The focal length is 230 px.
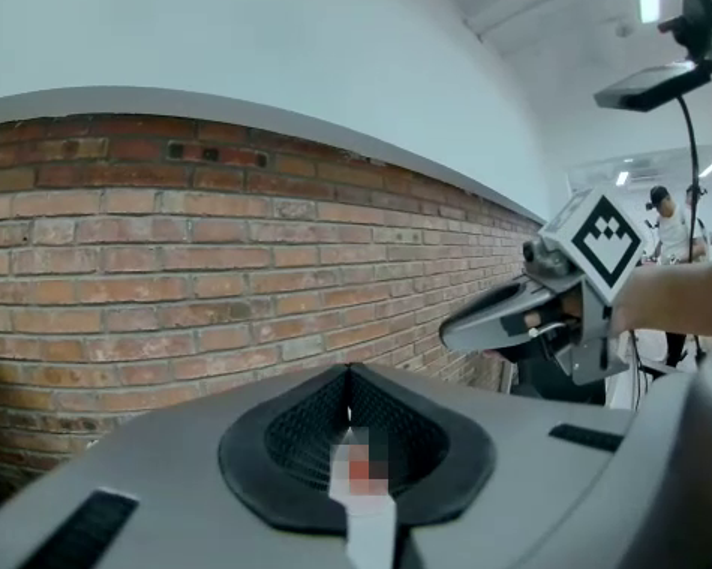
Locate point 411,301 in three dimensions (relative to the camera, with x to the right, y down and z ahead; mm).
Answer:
(198, 63, 799)

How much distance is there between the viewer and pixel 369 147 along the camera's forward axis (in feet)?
1.761

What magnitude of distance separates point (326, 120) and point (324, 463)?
20.84 inches

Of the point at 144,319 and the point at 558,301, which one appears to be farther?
the point at 144,319

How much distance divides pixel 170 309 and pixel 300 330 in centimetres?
30.3

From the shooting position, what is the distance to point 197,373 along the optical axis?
0.423m

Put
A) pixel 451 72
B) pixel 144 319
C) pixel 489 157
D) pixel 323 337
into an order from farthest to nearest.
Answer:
1. pixel 489 157
2. pixel 451 72
3. pixel 323 337
4. pixel 144 319

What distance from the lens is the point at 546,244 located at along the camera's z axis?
167mm

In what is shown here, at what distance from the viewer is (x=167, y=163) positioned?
1.124 feet

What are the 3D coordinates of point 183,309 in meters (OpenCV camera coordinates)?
(-0.356, 0.058, 0.402)

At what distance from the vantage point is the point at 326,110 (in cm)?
39.5

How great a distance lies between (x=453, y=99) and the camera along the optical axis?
0.704 metres

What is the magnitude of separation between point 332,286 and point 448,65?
3.583 feet

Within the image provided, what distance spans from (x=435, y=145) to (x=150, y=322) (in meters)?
0.896

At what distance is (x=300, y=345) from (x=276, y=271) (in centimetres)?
19.7

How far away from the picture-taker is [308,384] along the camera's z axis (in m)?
0.092

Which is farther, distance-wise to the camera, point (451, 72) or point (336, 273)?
point (451, 72)

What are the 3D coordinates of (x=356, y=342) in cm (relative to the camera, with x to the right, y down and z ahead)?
(0.0, 17.2, 66.7)

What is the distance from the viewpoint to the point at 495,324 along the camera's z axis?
16.2 cm

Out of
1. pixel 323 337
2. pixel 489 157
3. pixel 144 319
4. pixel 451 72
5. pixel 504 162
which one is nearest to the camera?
pixel 144 319

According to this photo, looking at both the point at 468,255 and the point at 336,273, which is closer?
the point at 336,273

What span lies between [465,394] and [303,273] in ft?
1.671

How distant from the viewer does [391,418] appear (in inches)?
3.24
